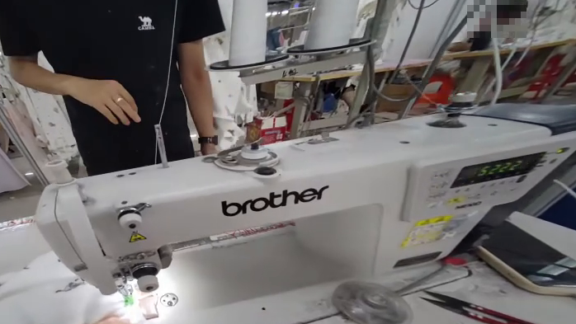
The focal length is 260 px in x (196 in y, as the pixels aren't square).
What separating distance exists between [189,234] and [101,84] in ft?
1.603

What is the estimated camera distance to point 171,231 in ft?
0.591

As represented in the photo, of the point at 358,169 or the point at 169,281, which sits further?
the point at 169,281

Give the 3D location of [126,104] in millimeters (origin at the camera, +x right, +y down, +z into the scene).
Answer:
(-306, -167, 488)

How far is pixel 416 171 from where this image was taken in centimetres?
27.9

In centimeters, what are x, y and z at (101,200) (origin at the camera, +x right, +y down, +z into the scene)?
(-12.4, 3.1, 15.1)

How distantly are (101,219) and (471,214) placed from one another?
15.08 inches

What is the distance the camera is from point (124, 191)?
167 mm

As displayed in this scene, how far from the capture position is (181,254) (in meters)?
0.347

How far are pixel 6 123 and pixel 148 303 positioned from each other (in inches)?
94.89

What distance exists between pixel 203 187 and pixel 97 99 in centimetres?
45.2

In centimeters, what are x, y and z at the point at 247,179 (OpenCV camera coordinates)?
(-2.7, 1.6, 20.7)

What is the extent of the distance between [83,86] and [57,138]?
1.719 metres

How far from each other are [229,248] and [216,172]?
9.35 inches

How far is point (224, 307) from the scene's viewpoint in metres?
0.271

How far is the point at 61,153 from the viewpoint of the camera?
1.727 m

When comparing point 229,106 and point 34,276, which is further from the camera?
point 229,106

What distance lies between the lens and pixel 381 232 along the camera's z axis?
320 millimetres

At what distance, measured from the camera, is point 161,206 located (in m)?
0.169

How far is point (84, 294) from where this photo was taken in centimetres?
21.2
